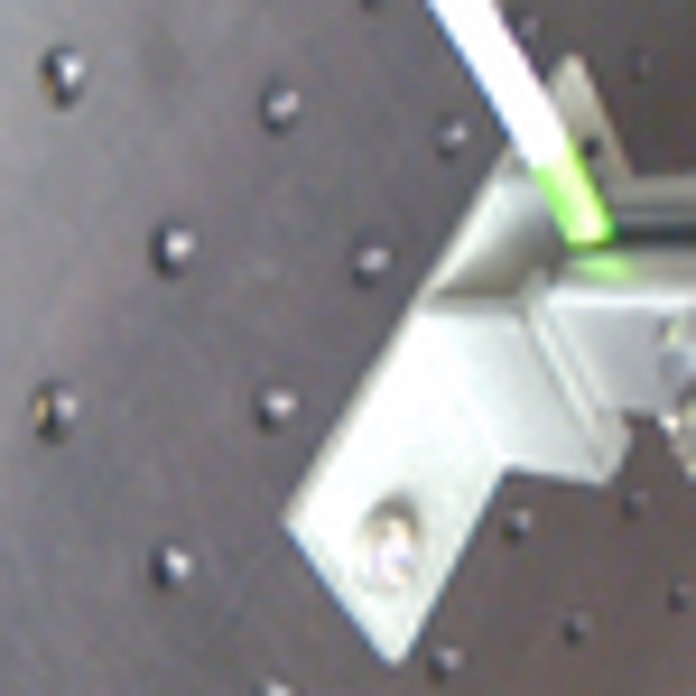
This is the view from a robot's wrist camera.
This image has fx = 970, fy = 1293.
> Need the closer of pixel (477, 190) and pixel (97, 245) to the camera.
pixel (97, 245)
> How far is pixel (171, 672) from me, looking through this camera, in cm? Digits only.
14.1
> So how far away from us is the grey clip at (505, 394) in this picture, in cm? Digits only.
15.7
> I'm trying to figure out if pixel (78, 617) or pixel (348, 487) is closer to the camera. Which?
pixel (78, 617)
> What's the depth of pixel (301, 524) in this frame, in cm? Digits only.
15.1
> Less than 30cm from the camera: is that where pixel (106, 88) is? Return a boolean.
true
> What's the spatial distance between the grey clip at (505, 394) and pixel (97, 245), in cm? Digits only.
6.7
